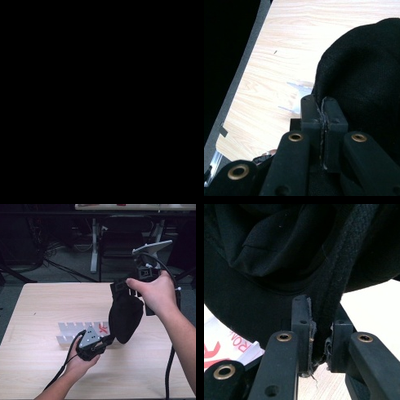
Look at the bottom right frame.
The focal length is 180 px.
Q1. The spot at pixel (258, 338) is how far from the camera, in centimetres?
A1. 16.6 centimetres

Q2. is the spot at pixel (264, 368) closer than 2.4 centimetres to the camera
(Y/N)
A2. N

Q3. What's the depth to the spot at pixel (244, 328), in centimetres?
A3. 17.3 centimetres

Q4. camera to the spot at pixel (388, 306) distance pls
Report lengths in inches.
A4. 12.9 inches

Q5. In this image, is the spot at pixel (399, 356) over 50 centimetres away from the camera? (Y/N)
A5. N

